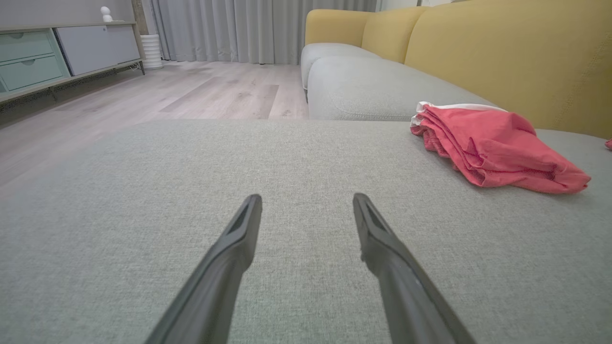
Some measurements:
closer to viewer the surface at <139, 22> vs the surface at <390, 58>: the surface at <390, 58>
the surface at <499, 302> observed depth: 16 cm
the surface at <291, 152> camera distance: 30 cm
